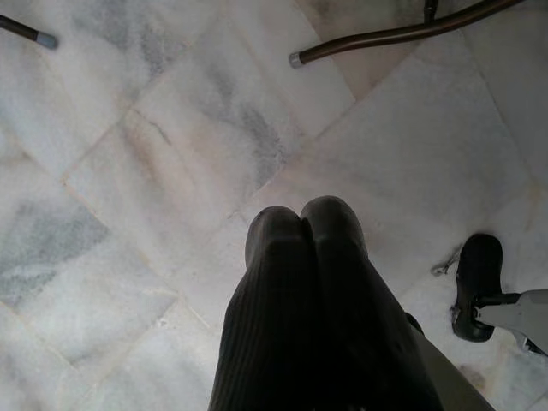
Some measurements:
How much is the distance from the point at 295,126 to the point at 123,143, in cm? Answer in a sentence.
The real-world distance between the point at 295,126 and the point at 123,143 is approximately 33 cm.
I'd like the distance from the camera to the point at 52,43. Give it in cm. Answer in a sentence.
From the lens, the point at 52,43 is about 65 cm away.
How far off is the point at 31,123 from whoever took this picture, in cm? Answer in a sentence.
The depth of the point at 31,123 is 66 cm.
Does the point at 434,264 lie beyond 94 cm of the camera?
No
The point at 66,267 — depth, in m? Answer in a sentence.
Looking through the camera, the point at 66,267 is about 0.67 m away.
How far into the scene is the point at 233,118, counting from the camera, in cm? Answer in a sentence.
The depth of the point at 233,118 is 66 cm.
